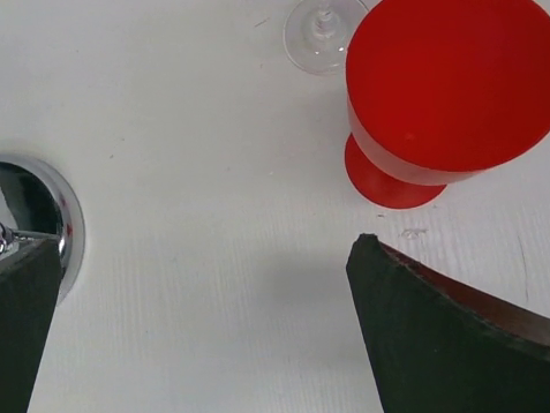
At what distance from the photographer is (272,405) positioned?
0.36 m

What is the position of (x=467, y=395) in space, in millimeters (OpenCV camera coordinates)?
(32, 32, 89)

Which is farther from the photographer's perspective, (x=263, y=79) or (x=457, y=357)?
(x=263, y=79)

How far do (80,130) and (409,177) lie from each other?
11.24 inches

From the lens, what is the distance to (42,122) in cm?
40.5

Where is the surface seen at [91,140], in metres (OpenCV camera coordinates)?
(-0.154, -0.055, 0.399)

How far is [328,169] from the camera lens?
14.78 inches

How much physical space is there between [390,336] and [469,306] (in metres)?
0.03

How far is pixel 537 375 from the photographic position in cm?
7.1

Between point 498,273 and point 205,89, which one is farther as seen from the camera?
point 205,89

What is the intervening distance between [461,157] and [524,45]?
51 millimetres

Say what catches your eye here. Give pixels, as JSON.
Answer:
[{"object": "red glass", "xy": [457, 79]}]

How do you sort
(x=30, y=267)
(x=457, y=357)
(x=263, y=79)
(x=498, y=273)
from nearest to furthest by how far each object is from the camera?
(x=457, y=357) → (x=30, y=267) → (x=498, y=273) → (x=263, y=79)

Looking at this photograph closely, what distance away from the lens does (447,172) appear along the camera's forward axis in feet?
0.67

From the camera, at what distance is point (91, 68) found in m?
0.41

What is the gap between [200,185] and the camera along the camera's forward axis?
38.5 centimetres

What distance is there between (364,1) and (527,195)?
0.18m

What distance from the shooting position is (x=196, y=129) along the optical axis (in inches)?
15.34
